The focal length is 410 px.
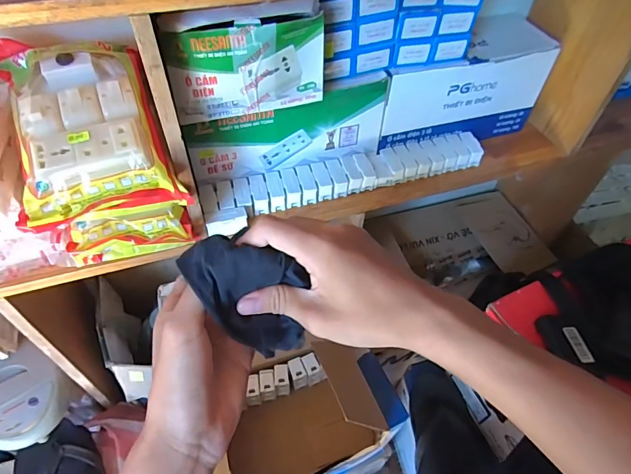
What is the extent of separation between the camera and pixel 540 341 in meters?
0.575

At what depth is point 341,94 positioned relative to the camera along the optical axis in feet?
1.764

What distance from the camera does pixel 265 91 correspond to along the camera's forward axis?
1.526 ft

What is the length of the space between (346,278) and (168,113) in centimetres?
25.7

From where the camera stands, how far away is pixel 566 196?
2.798 feet

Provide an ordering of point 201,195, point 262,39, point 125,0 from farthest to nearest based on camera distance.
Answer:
point 201,195
point 262,39
point 125,0

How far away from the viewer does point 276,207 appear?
1.916ft

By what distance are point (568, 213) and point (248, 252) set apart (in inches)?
32.59

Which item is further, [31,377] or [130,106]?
[31,377]

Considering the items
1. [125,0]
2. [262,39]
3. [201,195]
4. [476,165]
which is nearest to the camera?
[125,0]

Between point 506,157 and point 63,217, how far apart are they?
25.19 inches

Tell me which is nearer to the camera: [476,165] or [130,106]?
[130,106]

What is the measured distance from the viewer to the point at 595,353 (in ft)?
1.831

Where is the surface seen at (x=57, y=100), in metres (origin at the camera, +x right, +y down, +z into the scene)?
(-0.276, -0.146, 0.441)

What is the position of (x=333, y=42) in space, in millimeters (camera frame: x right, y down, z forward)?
(22, -236, 500)

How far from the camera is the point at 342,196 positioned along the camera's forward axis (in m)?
0.615

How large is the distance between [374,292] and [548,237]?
823 millimetres

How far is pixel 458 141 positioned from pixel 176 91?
0.446 metres

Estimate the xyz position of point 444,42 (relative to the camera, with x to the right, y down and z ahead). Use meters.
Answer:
(0.175, -0.263, 0.558)

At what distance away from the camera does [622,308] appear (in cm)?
56.8

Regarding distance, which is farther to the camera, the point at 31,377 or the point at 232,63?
the point at 31,377

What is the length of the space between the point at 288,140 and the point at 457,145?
281mm

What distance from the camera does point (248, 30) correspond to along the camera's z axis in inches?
15.98
